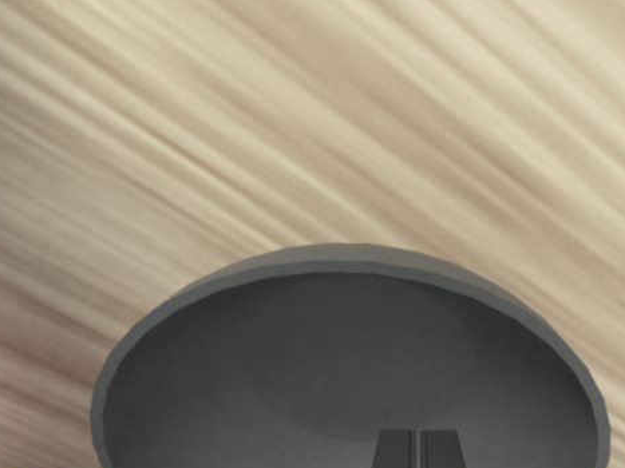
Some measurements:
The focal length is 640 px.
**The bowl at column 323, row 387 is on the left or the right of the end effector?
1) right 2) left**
2) left

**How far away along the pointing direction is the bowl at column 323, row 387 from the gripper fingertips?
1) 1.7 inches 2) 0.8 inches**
1) 1.7 inches

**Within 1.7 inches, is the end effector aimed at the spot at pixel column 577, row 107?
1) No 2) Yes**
1) No

